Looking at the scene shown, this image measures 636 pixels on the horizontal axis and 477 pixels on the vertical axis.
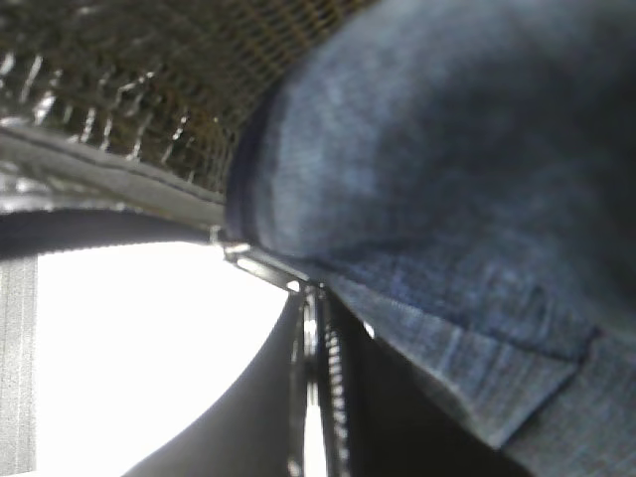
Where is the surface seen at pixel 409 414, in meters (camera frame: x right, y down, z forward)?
(0.013, 0.028, 0.070)

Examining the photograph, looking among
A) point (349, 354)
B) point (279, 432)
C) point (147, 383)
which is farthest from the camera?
point (147, 383)

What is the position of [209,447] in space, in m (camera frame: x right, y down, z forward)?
(-0.014, 0.028, 0.062)

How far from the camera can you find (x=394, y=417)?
2.71 inches

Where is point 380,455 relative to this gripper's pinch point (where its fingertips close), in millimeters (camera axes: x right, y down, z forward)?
(8, 3, -62)

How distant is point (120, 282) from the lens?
254 millimetres

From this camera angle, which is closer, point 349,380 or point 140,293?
point 349,380

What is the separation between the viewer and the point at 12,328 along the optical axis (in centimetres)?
26.9

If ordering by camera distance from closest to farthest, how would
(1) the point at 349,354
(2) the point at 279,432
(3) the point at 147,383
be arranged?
(2) the point at 279,432 < (1) the point at 349,354 < (3) the point at 147,383

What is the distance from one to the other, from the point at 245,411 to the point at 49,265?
0.849ft

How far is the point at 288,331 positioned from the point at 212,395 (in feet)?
0.40

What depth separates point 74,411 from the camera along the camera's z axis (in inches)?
8.81

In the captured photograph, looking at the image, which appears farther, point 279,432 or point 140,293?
point 140,293

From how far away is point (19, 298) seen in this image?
280 millimetres

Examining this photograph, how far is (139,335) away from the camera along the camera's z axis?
231 millimetres

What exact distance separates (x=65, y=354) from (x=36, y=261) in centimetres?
7.5

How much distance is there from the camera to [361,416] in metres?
0.07

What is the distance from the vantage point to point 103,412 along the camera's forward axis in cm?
21.7

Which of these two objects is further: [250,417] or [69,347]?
[69,347]

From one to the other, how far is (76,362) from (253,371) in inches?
7.64

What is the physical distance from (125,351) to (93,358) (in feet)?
0.06

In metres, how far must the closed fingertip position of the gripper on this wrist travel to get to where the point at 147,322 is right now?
0.14

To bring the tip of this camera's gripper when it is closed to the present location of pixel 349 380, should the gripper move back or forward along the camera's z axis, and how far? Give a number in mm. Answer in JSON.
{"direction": "back", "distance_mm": 42}

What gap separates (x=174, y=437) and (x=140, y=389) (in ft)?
0.55

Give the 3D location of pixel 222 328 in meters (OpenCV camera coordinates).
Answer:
(-0.043, 0.047, 0.214)

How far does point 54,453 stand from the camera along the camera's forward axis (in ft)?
0.71
